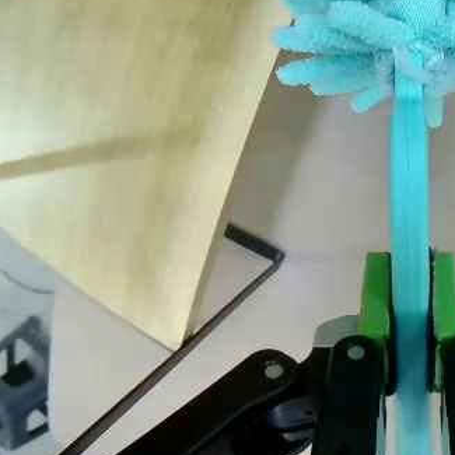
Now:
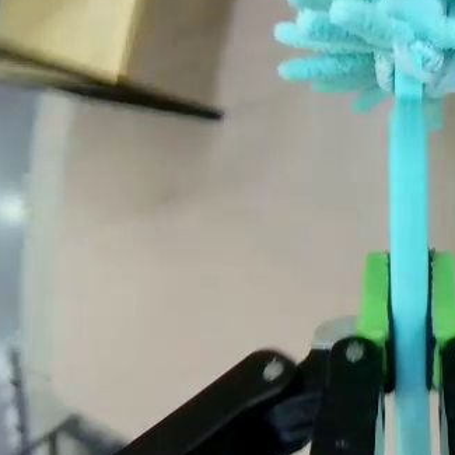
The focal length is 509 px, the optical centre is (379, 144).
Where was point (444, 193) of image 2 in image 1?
out of view
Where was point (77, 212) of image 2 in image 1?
[81, 292]
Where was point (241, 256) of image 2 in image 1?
hidden
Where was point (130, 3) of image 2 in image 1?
[190, 252]
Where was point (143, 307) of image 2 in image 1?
[160, 407]
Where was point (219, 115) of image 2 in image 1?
[275, 257]
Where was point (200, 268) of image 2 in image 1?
hidden
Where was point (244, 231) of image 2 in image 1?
hidden
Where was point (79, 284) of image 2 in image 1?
[83, 361]
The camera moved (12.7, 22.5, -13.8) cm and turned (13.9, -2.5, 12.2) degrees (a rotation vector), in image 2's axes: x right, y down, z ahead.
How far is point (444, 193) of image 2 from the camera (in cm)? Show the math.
In image 1: out of view, so can't triangulate
Estimated depth ≈ 45.2 cm
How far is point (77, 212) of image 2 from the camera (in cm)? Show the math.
In image 1: (81, 292)
Lens distortion: too large to triangulate
Estimated depth ≈ 52.8 cm
